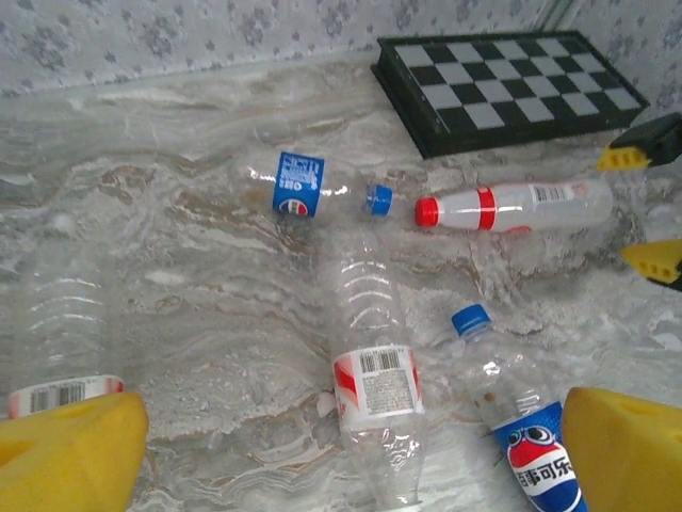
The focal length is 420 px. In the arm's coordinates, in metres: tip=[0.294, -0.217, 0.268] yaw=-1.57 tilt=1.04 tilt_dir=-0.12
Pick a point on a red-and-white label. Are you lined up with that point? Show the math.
Red-and-white label: at (373, 373)
Where the gripper would land, going straight down: (286, 494)
Error right in the picture: about 0.052 m
Error up in the picture: about 0.072 m
Picture right, in the arm's axes = (cos(yaw), sin(yaw)) = (cos(-1.57), sin(-1.57)) = (0.001, -1.000)
Picture up, in the arm's axes = (-sin(yaw), cos(yaw)) = (1.000, 0.001)
Move = error right * picture right + error up * picture up = 0.052 * (0.001, -1.000) + 0.072 * (1.000, 0.001) = (0.072, -0.052) m
New position = tip + move = (0.294, -0.217) + (0.072, -0.052) = (0.366, -0.269) m
Distance to move = sqrt(0.072^2 + (-0.052)^2) = 0.089 m
Lined up (within 0.02 m)? 0.089 >= 0.02, so no
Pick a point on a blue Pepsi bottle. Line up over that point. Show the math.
Blue Pepsi bottle: at (522, 417)
Where the gripper would land, going straight down: (286, 494)
Error right in the picture: about 0.167 m
Error up in the picture: about 0.049 m
Picture right, in the arm's axes = (cos(yaw), sin(yaw)) = (cos(-1.57), sin(-1.57)) = (0.001, -1.000)
Picture up, in the arm's axes = (-sin(yaw), cos(yaw)) = (1.000, 0.001)
Move = error right * picture right + error up * picture up = 0.167 * (0.001, -1.000) + 0.049 * (1.000, 0.001) = (0.049, -0.167) m
New position = tip + move = (0.294, -0.217) + (0.049, -0.167) = (0.343, -0.384) m
Distance to move = sqrt(0.049^2 + (-0.167)^2) = 0.174 m
Already lined up (within 0.02 m)? 0.174 >= 0.02, so no
